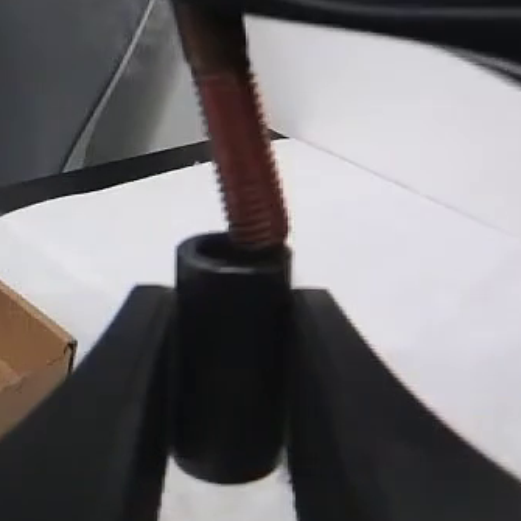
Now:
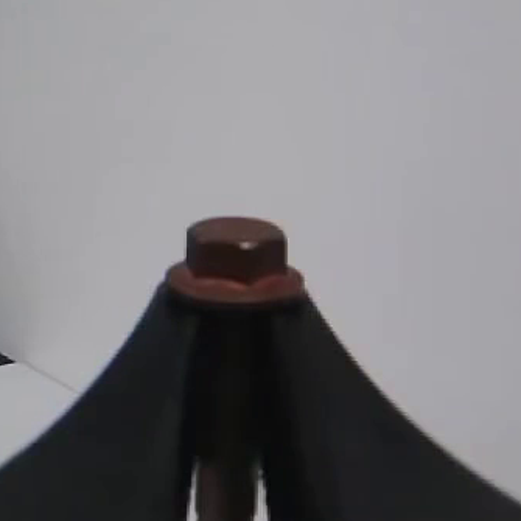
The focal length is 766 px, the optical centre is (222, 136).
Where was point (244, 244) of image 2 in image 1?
moved
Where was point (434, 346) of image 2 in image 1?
out of view
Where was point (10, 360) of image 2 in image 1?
[285, 136]
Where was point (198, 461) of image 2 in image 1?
moved
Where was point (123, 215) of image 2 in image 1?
out of view
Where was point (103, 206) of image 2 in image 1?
out of view
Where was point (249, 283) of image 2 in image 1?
moved
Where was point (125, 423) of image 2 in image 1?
on the gripper
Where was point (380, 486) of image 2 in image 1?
on the gripper
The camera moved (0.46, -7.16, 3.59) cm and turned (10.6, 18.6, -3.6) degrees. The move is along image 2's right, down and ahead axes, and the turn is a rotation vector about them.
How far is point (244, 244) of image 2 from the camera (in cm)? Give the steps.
Match in image 1: it moved, so can't triangulate
Estimated depth ≈ 10.9 cm
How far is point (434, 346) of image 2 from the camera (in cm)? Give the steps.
Match in image 1: out of view, so can't triangulate
Estimated depth ≈ 60.2 cm
